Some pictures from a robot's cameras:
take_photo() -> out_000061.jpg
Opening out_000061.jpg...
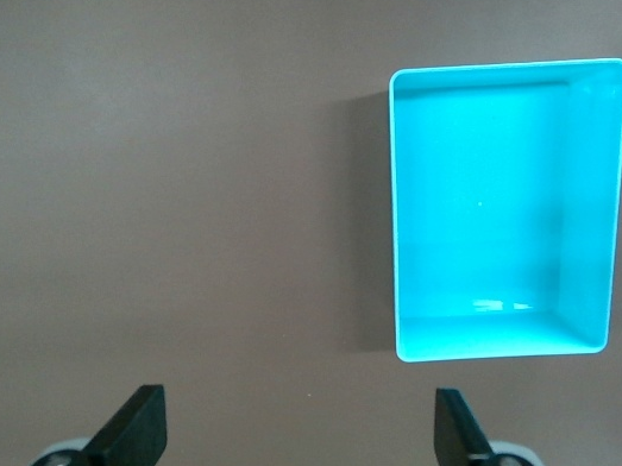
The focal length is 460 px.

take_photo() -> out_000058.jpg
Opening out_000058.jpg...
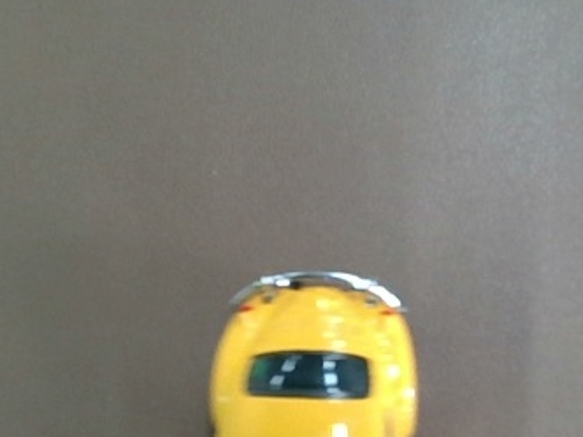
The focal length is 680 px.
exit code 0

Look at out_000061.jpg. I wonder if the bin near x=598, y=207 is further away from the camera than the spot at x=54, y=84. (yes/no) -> No
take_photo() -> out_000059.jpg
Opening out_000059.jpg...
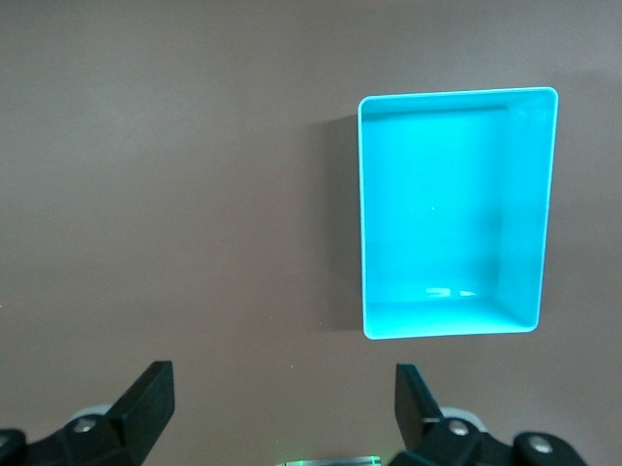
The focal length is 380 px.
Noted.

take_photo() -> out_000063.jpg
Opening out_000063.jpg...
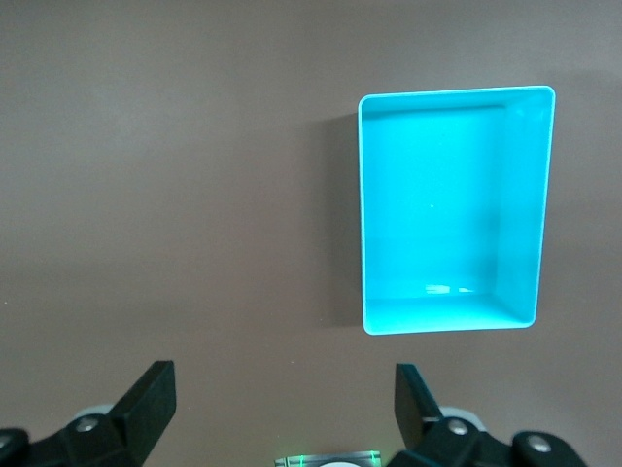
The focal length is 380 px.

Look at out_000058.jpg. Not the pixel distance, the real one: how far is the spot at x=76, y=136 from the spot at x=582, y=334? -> 5.5 in
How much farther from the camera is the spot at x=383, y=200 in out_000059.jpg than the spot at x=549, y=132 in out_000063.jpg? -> 4.5 in
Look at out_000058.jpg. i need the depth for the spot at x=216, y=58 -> 7.3 in
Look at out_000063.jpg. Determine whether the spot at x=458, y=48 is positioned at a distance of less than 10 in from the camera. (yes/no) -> No
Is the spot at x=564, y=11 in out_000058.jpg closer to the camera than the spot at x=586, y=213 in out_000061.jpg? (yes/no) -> Yes
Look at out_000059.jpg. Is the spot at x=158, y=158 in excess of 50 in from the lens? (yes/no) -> No
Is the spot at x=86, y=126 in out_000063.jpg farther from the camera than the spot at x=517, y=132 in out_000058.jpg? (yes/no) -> Yes
